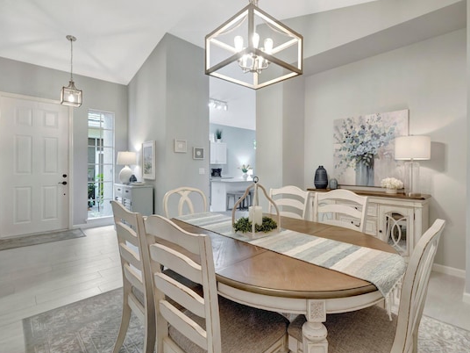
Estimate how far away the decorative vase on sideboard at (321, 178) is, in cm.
351.2
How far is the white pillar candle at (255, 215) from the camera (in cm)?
159.3
